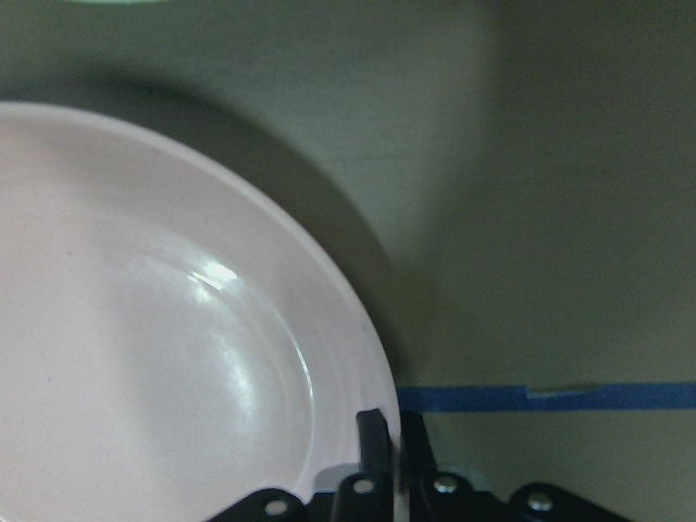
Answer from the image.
Camera distance of point [173, 238]? A rough figure will do.
Point [173, 238] sits about 14 centimetres away.

Tell me the distance from the camera to point [542, 409]. A rough figure will do.
Maybe 16 centimetres.

depth of point [355, 332]
A rough figure will do.
About 14 centimetres.

